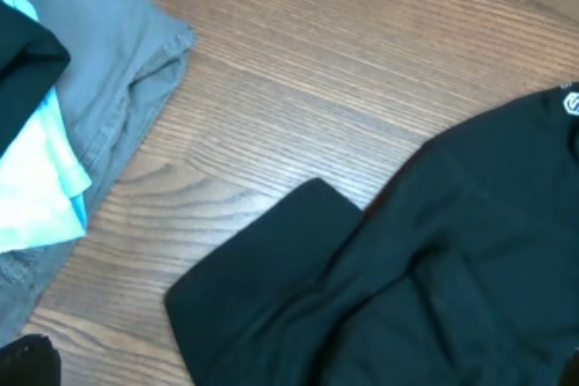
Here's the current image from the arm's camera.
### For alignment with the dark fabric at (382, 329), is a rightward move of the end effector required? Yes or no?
Yes

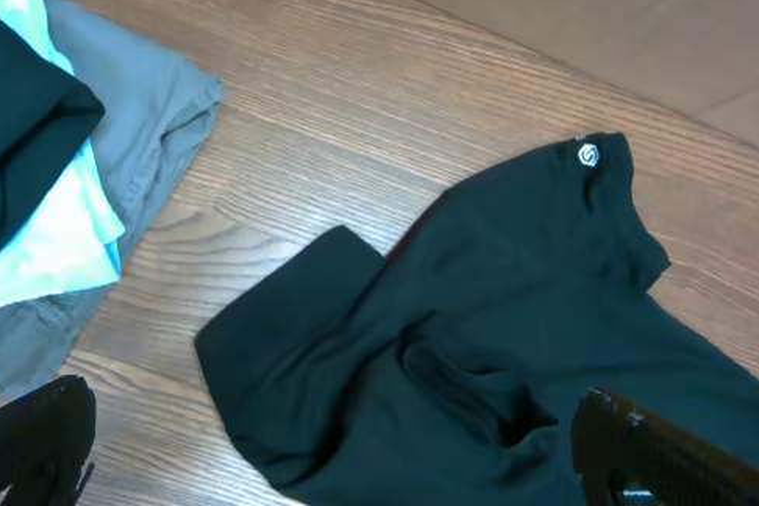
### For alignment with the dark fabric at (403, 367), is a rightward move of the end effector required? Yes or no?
Yes

